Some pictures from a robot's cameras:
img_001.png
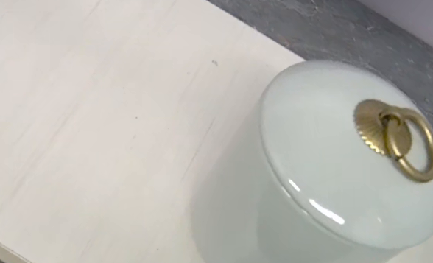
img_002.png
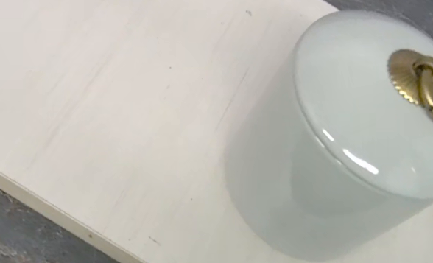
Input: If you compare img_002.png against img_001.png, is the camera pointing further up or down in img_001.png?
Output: Up.
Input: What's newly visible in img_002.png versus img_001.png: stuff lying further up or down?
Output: Down.
